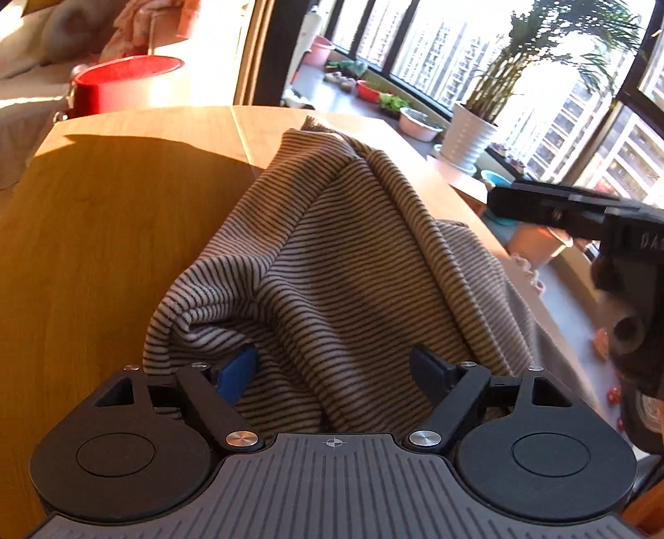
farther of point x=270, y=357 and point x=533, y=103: point x=533, y=103
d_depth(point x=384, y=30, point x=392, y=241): 7.2 feet
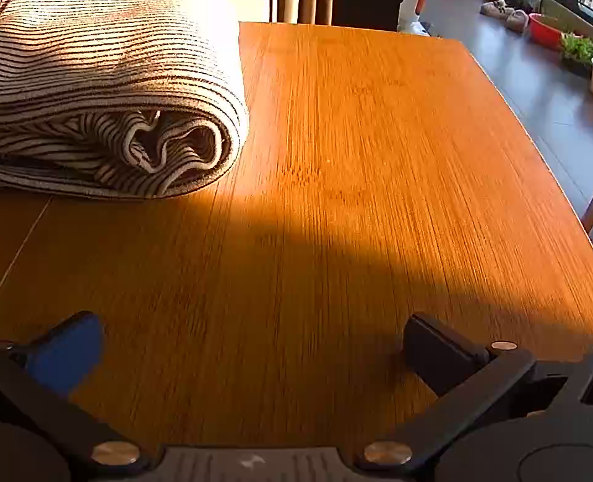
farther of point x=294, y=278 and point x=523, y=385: point x=294, y=278
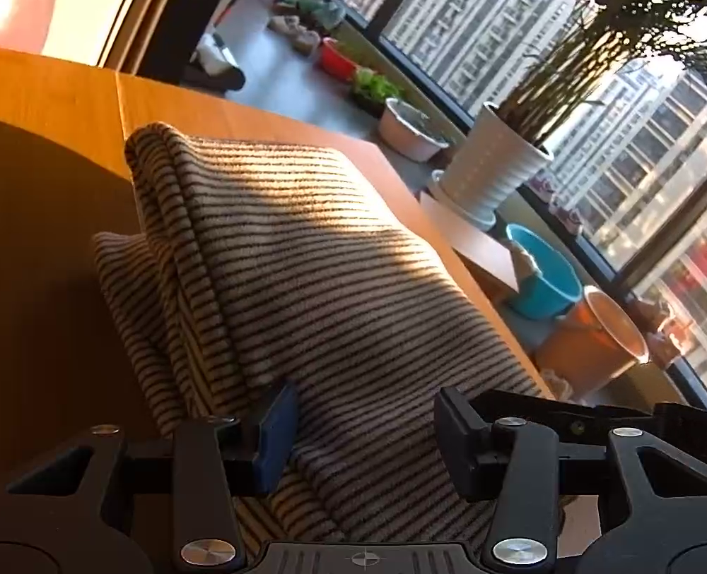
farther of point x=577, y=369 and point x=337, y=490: point x=577, y=369
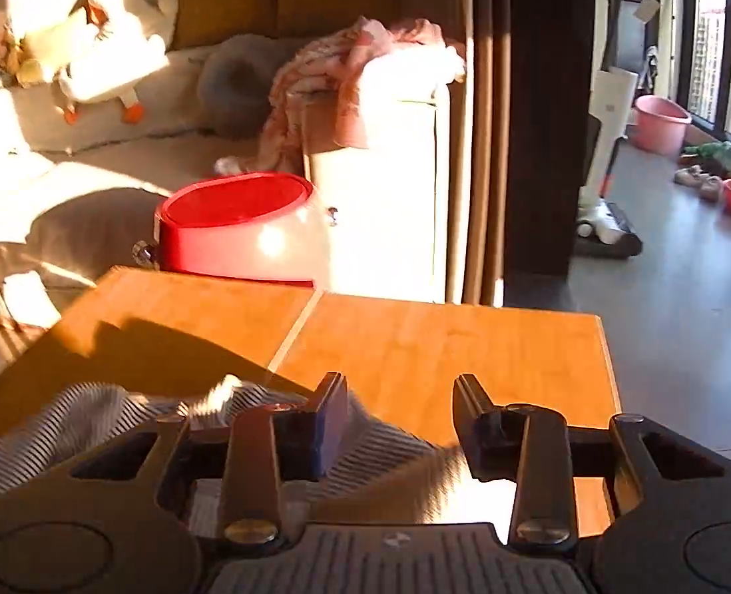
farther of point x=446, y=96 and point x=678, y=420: point x=678, y=420
